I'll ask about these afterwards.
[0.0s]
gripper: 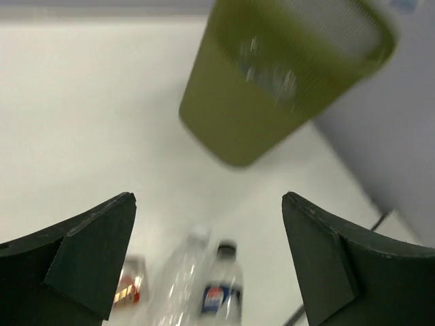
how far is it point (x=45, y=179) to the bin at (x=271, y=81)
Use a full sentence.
The segment joining point (x=45, y=179) and the bin at (x=271, y=81) has a length of 35.1 centimetres.

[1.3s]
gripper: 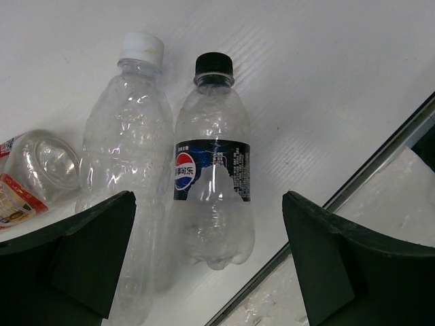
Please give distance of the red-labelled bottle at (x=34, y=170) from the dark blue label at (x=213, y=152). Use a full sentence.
The actual distance between the red-labelled bottle at (x=34, y=170) and the dark blue label at (x=213, y=152) is close to 12.1 centimetres.

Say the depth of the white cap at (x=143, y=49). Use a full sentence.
The white cap at (x=143, y=49) has a depth from the camera of 18.7 centimetres.

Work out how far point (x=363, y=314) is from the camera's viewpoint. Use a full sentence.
Point (x=363, y=314) sits 7.2 centimetres from the camera.

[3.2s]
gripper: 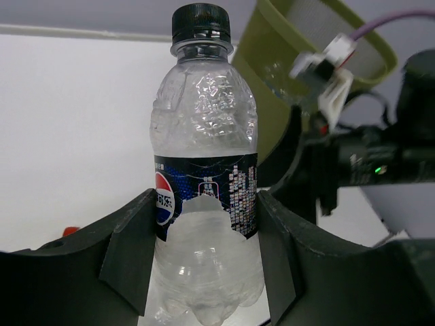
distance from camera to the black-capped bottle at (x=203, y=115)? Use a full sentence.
Seen from the camera, the black-capped bottle at (x=203, y=115) lies at a depth of 11.7 centimetres.

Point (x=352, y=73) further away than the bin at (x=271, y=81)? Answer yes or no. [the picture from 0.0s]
no

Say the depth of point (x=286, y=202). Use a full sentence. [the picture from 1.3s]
The photo places point (x=286, y=202) at a depth of 14.5 centimetres.

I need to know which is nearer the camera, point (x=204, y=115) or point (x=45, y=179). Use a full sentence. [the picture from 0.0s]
Comparing how far point (x=204, y=115) and point (x=45, y=179) are from the camera, the nearer is point (x=45, y=179).

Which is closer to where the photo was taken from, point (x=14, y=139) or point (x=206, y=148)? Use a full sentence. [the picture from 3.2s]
Measured from the camera, the closer of point (x=14, y=139) and point (x=206, y=148) is point (x=206, y=148).

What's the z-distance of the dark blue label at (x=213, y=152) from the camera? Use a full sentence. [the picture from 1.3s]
The distance from the camera to the dark blue label at (x=213, y=152) is 17.9 centimetres.

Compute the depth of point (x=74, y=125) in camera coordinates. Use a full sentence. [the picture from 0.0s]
The estimated depth of point (x=74, y=125) from the camera is 44.7 centimetres.

